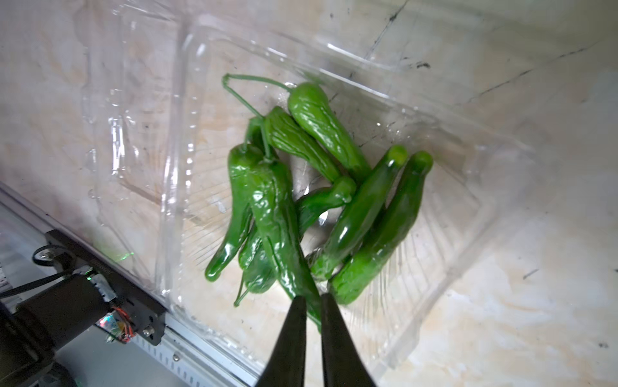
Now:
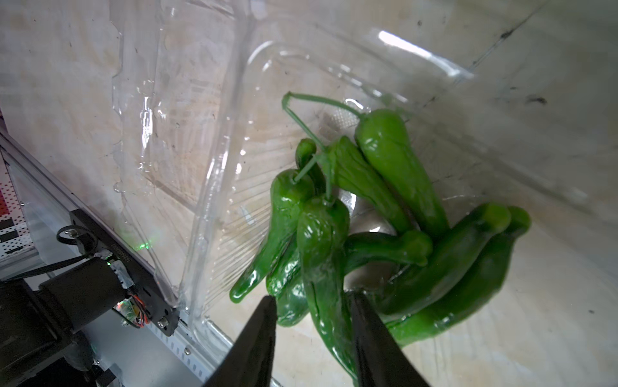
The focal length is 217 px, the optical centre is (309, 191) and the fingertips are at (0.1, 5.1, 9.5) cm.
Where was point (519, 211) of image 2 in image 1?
[423, 153]
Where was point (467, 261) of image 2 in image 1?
[384, 194]
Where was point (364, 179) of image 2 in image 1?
[297, 139]
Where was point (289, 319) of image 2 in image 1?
[258, 283]
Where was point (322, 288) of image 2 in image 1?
[277, 241]
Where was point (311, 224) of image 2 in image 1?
[257, 180]
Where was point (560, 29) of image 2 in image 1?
[427, 10]
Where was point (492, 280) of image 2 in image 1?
[409, 211]
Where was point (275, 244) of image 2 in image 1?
[239, 216]
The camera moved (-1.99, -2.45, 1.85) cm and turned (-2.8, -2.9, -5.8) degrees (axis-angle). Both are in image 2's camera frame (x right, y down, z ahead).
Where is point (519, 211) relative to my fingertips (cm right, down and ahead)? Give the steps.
In image 1: (423, 153)
Lens distortion: small
Corrected for the turn = (423, 153) rotated by (2.8, 2.9, 5.8) degrees = (442, 153)
Shift in x = 442 - 519 = -77 px
Pixels from centre = 442 - 309 = 133 px
Depth = (focal length × move right - pixels from centre × move ahead) / shift = (217 × (-1.99) - 133 × 1.85) / (-77) = (-431.83 - 246.05) / (-77) = -677.88 / (-77) = 8.8 cm
Right of the camera = (x - centre x) × depth / focal length = (519 - 309) × 8.8 / 217 = 8.5 cm
Down from the camera = (y - centre y) × depth / focal length = (211 - 191) × 8.8 / 217 = 0.8 cm
From the fingertips = (right, down, depth) - fingertips = (8.5, 0.8, 8.8) - (0.1, 5.1, 9.5) = (8.4, -4.3, -0.7) cm
Is that point where the fingertips would close? no
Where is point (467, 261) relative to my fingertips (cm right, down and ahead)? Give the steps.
In image 1: (384, 194)
Lens distortion: small
Corrected for the turn = (384, 194) rotated by (2.8, 2.9, 5.8) degrees = (396, 192)
Shift in x = 396 - 467 = -71 px
Pixels from centre = 396 - 309 = 87 px
Depth = (focal length × move right - pixels from centre × move ahead) / shift = (217 × (-1.99) - 87 × 1.85) / (-71) = (-431.83 - 160.95) / (-71) = -592.78 / (-71) = 8.3 cm
Right of the camera ≈ 6.1 cm
Down from the camera ≈ 2.5 cm
From the fingertips = (right, down, depth) - fingertips = (6.1, 2.5, 8.3) - (0.1, 5.1, 9.5) = (6.0, -2.6, -1.2) cm
Is that point where the fingertips would close? no
